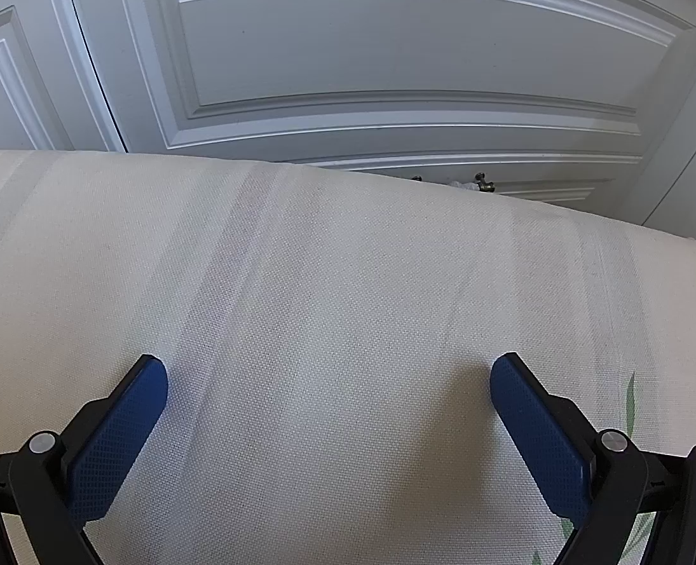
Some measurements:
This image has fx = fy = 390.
From where this photo was taken, how far away is the spot at <454, 151>? No need to be exact. Spell it out.

Eighteen inches

How much distance separates the camera from the spot at <585, 332>? No need to be exact. Spell it out.

Five inches

what is distance of the spot at <210, 426> to the camera
No need to be exact. Spell it out.

Four inches

Please determine how far apart the spot at <607, 398> and the spot at <210, 426> are. No need to be exact. Spell it out.

Five inches

In terms of distance to the camera, which is greater: the spot at <607, 398> or the spot at <114, 95>?

The spot at <114, 95>

Need depth of the spot at <77, 219> from the camera. No need to be exact. Spell it out.

Five inches

Taking 2 inches as the threshold, is the spot at <67, 442> beyond it from the camera? (yes/no)

Yes

Measure how far the spot at <67, 442> and the spot at <114, 95> are from each other. No need to be exact. Spell it out.

Fourteen inches

